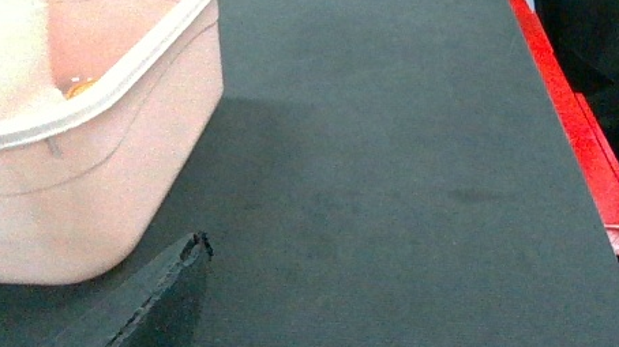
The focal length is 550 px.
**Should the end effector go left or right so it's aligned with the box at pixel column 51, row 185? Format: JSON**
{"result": "left"}

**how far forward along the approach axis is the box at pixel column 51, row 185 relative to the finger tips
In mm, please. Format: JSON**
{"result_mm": 163}

